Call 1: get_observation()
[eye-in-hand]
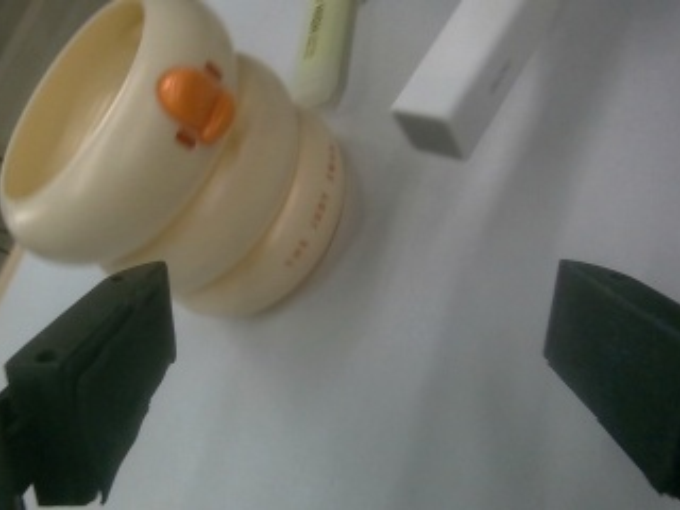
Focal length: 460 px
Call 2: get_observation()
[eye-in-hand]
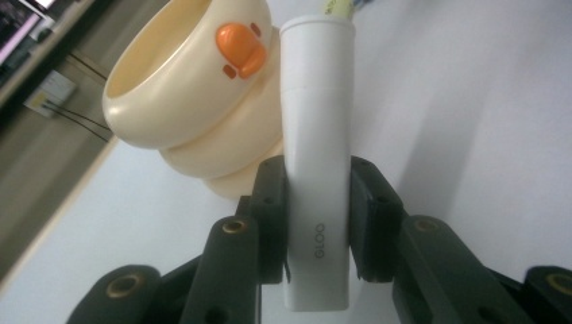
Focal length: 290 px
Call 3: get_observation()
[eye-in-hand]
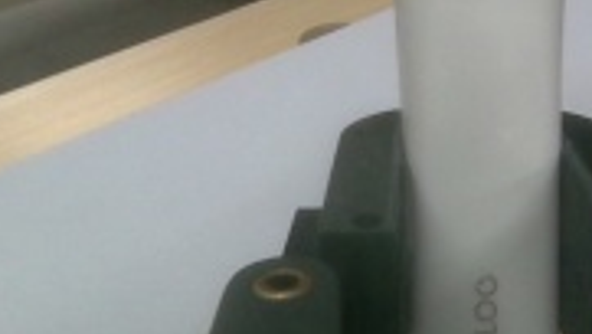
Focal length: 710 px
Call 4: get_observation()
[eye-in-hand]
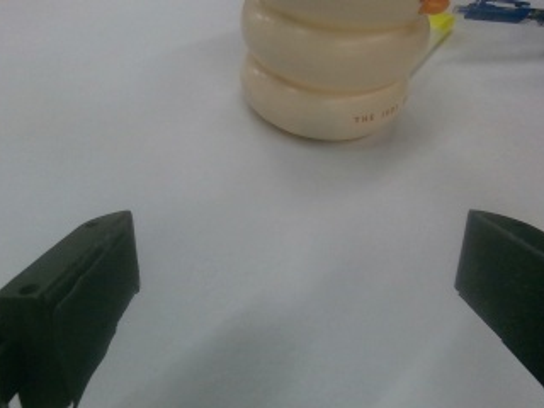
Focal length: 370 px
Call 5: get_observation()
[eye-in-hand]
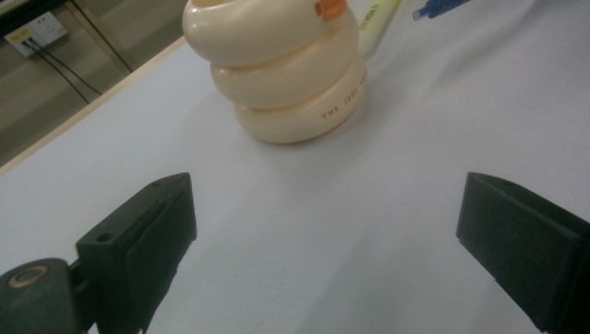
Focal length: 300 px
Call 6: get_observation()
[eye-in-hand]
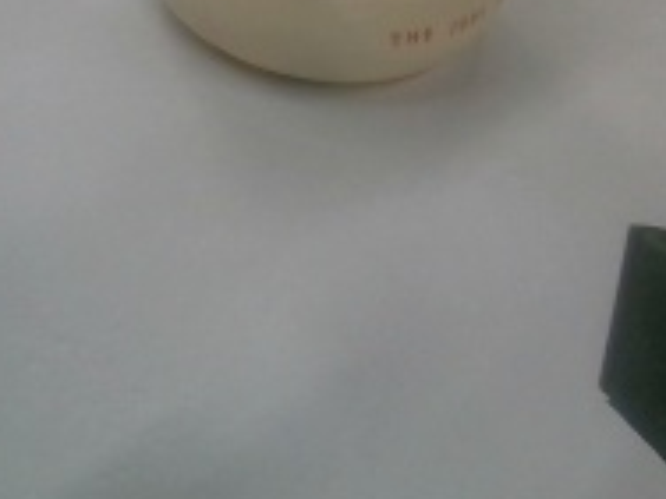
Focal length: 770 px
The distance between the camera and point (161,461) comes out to 13.8 centimetres.
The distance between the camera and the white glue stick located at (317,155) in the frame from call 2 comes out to 9.0 centimetres.
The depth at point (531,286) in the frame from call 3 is 8.9 centimetres.
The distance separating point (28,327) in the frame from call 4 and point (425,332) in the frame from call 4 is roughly 13.7 centimetres.
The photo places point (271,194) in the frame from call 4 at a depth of 18.9 centimetres.
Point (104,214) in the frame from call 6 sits 17.0 centimetres from the camera.
